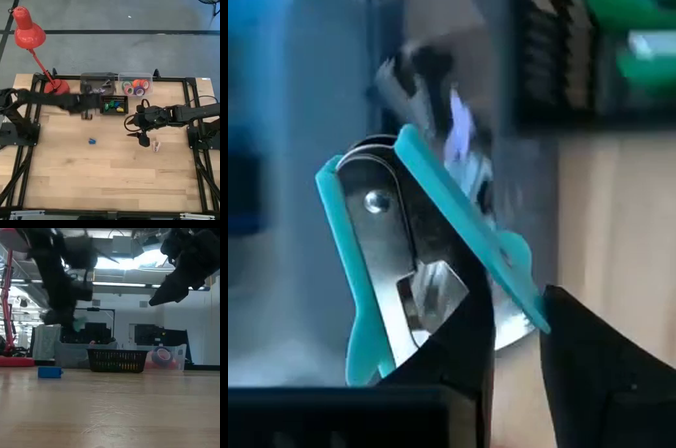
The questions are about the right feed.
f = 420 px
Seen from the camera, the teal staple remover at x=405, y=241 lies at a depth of 11.3 cm.
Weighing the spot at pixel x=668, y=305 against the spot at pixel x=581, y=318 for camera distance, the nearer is the spot at pixel x=581, y=318.
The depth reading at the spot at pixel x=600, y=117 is 19.2 cm.
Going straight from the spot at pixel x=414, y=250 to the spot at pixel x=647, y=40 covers 13.2 cm.
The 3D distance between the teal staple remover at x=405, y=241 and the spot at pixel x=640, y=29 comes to 13.6 cm.
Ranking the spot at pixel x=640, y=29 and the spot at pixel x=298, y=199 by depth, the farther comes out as the spot at pixel x=298, y=199.
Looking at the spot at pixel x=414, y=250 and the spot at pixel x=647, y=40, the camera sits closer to the spot at pixel x=414, y=250.
